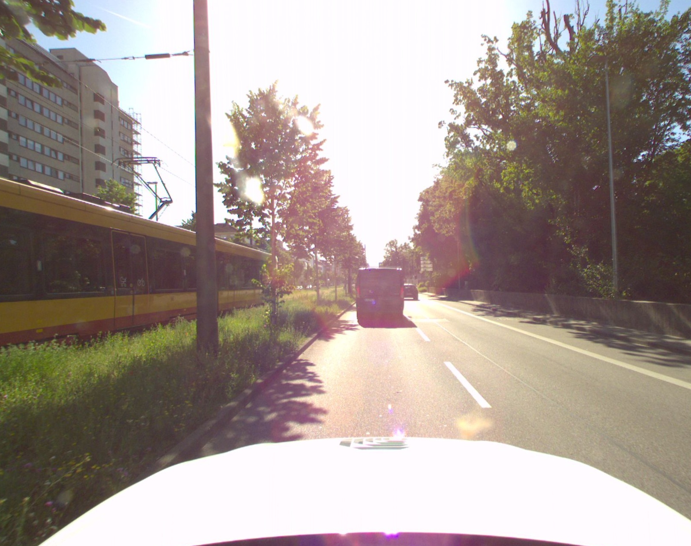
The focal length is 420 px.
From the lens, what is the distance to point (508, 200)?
2387 cm

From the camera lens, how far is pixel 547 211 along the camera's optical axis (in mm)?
22365

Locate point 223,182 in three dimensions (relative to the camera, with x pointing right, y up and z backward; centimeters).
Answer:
(-359, 265, -1268)

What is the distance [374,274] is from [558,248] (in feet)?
29.0

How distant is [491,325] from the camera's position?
14.5 metres

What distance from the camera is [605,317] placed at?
12954 millimetres

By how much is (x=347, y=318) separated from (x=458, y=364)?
10199 millimetres

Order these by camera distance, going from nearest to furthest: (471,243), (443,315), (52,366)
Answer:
(52,366) < (443,315) < (471,243)

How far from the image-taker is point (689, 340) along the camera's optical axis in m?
8.95

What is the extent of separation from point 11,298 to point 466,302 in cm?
2637

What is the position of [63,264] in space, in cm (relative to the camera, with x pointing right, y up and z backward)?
(-609, 18, -945)

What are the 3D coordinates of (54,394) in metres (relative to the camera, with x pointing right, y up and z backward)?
(-3.34, -1.38, -5.01)

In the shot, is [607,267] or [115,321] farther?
[607,267]

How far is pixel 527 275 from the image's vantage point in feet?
73.6

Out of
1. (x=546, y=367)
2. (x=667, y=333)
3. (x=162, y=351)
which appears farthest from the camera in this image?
(x=667, y=333)

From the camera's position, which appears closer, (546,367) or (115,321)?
(546,367)

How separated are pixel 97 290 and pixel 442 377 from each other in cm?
779

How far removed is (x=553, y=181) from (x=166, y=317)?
14.7m

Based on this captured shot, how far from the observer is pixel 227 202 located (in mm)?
12849

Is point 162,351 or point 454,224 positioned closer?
point 162,351

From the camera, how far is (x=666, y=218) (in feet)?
52.2

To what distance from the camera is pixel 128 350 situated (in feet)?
28.1

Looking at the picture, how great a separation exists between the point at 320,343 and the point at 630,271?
10.9 m
